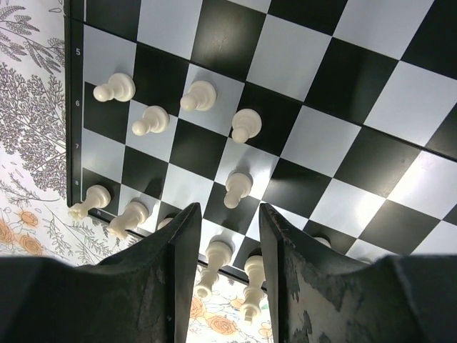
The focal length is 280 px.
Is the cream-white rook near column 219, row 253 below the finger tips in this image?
Yes.
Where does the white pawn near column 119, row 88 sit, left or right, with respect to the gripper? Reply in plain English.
Looks like left.
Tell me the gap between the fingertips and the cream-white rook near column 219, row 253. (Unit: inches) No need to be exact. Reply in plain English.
Something like 2 inches.
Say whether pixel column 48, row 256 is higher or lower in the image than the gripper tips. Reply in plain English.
In the image, pixel column 48, row 256 appears lower than the gripper tips.
